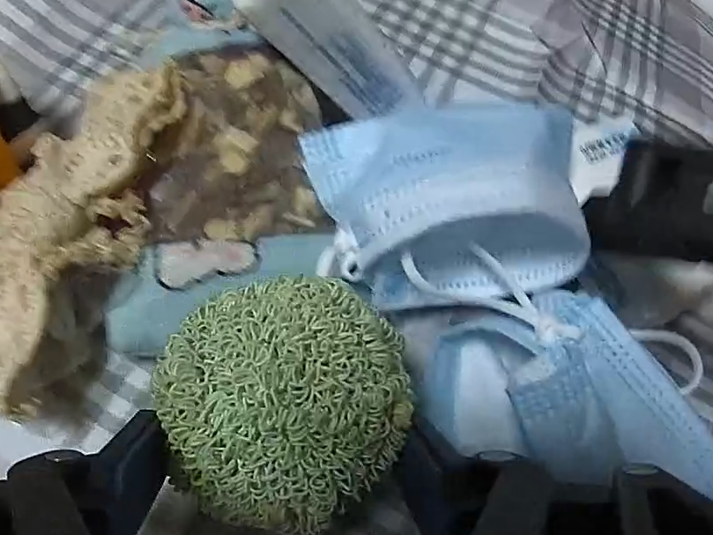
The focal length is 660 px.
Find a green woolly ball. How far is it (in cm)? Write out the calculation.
Pixel: (280, 391)
Endpoints: (195, 494), (367, 305)
Size in the image = sqrt((367 - 195)^2 + (494 - 305)^2) = 256 px
Physical size ≈ 5.2 cm
Depth = focal length * physical size / size in the image = 660 * 5.2 / 256 = 13.4 cm
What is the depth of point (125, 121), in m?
0.17
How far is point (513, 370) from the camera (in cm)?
15.2
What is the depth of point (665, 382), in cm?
14.6
